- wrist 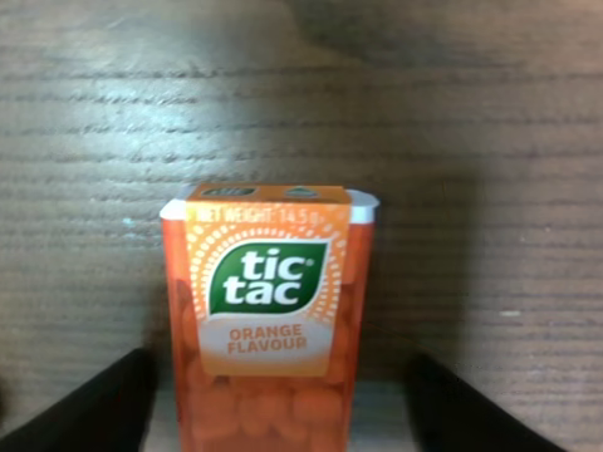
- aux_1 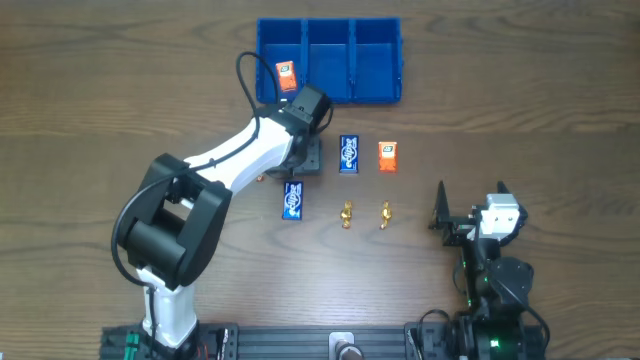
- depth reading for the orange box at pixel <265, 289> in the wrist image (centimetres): 7
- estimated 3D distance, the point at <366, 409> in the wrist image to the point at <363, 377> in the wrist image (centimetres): 1
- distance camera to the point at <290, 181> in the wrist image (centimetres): 8
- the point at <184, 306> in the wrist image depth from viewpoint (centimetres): 7
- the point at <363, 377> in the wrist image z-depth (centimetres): 10
